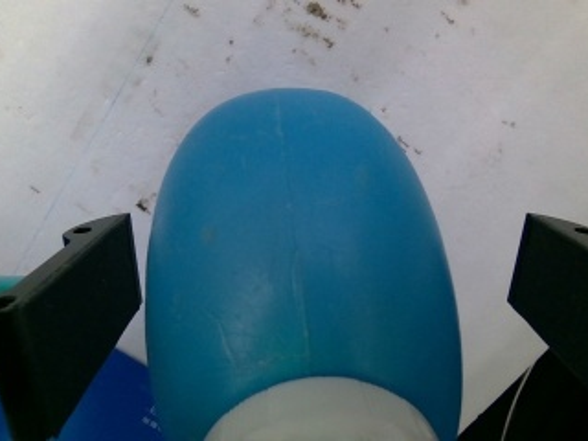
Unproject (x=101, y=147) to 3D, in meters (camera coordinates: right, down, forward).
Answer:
(-0.101, -0.038, 0.207)

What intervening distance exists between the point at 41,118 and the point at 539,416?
1.219ft

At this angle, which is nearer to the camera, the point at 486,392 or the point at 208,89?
the point at 208,89

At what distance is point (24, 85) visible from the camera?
0.20 meters

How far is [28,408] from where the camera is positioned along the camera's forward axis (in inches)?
2.50

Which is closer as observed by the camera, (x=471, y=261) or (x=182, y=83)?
(x=182, y=83)

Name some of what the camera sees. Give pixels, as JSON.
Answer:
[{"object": "bottle", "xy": [294, 267]}]

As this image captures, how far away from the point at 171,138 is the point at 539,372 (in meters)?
0.28

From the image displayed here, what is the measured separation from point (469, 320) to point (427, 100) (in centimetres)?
13.7

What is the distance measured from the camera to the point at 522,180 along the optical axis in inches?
8.82

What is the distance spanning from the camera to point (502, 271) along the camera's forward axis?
0.24 metres

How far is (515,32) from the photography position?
7.91 inches

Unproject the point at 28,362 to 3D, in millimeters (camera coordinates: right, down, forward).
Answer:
(-42, 22, 62)

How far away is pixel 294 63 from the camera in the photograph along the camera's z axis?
200 millimetres

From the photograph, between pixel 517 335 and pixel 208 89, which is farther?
pixel 517 335

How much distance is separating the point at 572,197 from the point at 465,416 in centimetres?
15.7

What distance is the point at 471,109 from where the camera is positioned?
211 millimetres

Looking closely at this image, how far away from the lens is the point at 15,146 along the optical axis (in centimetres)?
20.5
